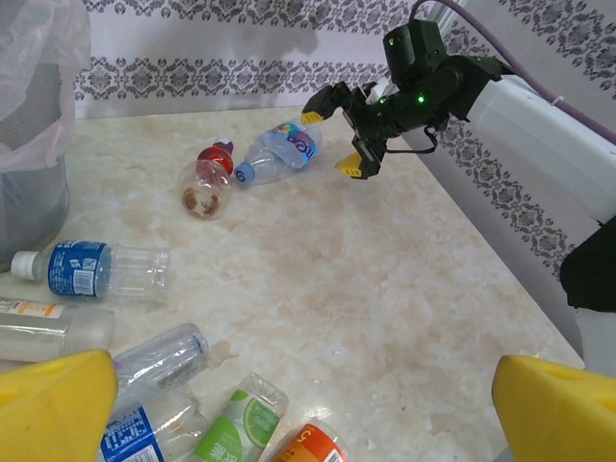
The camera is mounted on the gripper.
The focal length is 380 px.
To reach the white cap at column 22, row 264 from the image centre, should the gripper move towards or away from the image's left edge?
=> towards
Between saying the white cap at column 22, row 264 is on the photo's right and saying it is on the photo's left, which is the mistake, the second or the first?
=> the first
After mirroring the image left-to-right, is the white label at column 22, row 305 on the left or right side?
=> right
